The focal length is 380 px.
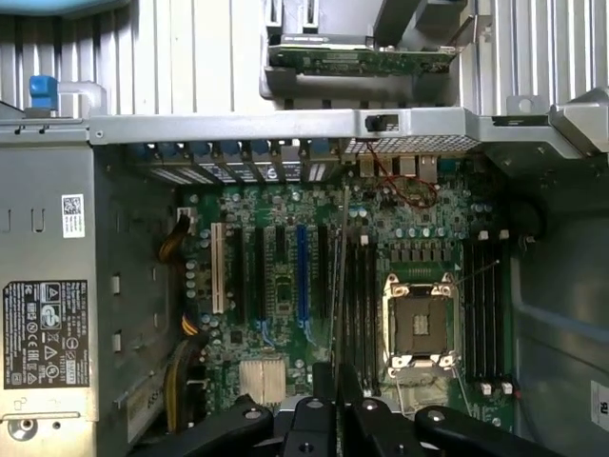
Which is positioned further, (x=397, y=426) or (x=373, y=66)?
(x=373, y=66)

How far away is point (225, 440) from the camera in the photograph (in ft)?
0.295

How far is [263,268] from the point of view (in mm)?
364

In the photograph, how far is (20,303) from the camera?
0.724ft

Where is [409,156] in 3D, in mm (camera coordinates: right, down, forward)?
(98, -71, 346)

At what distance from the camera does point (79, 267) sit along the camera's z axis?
222mm

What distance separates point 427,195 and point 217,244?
8.37 inches

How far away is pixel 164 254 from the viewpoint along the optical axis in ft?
0.999

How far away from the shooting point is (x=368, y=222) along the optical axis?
1.227ft

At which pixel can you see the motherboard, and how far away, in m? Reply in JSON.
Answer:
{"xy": [277, 205], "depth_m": 0.373}

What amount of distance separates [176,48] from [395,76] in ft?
0.760

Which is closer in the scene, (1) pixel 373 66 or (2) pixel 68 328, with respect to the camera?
(2) pixel 68 328

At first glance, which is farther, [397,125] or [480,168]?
[480,168]

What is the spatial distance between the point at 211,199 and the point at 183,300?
0.105 metres

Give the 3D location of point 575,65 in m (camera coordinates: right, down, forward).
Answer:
(0.293, -0.181, 0.400)

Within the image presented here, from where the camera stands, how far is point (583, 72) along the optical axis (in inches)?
15.73

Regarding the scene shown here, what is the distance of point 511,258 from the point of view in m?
0.372

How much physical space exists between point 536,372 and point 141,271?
0.354 m
